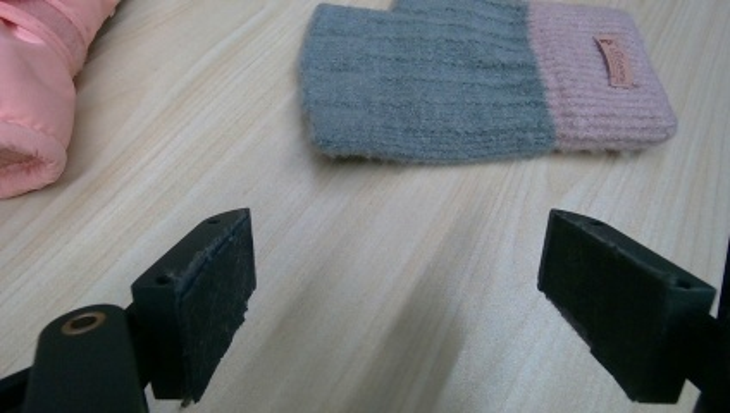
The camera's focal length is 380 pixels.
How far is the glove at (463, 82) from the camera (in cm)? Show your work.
Physical size ~ 15.5 cm
Edge pixels: (298, 82), (660, 82)
Size in pixels = 660 - 298 = 362 px
Depth = focal length * physical size / size in pixels = 380 * 15.5 / 362 = 16.3 cm
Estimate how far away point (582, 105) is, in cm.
15.2
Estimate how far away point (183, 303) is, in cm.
6.2
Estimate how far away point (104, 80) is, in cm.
15.6
